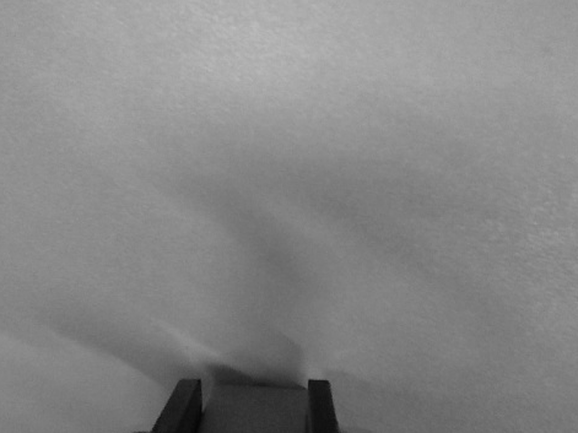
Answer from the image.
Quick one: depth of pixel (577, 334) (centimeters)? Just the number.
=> 14.5
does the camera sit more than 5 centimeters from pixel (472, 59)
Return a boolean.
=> True
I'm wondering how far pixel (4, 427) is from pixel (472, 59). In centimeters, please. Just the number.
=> 19.8
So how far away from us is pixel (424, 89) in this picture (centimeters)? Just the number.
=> 13.4
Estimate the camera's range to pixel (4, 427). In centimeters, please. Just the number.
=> 16.7
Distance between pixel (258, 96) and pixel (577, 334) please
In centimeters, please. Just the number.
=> 12.1
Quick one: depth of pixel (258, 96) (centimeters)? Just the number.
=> 13.8
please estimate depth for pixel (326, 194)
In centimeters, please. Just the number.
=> 14.2
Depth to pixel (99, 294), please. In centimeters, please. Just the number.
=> 15.4
